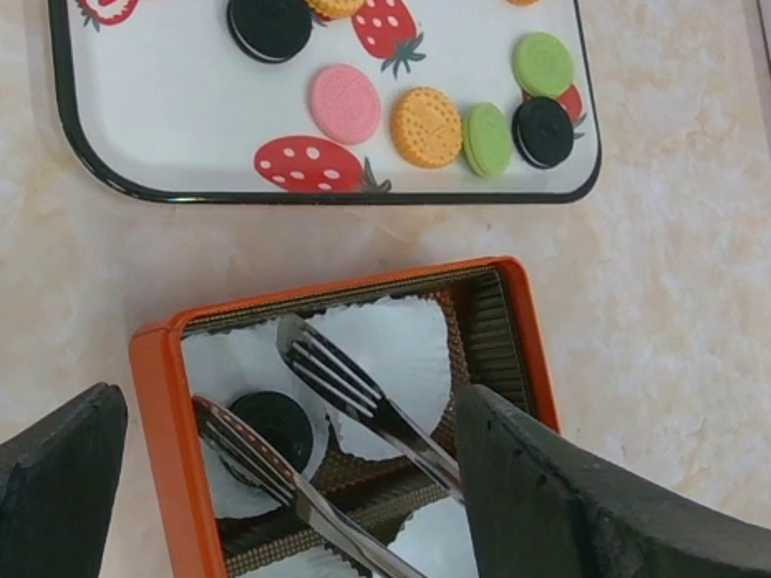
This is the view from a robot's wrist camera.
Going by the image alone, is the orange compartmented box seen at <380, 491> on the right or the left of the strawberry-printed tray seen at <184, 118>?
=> right
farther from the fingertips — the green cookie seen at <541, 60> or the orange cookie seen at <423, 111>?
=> green cookie
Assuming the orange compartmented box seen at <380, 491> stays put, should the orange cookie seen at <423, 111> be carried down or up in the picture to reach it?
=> down
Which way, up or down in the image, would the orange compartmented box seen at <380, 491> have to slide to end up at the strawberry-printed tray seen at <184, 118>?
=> up
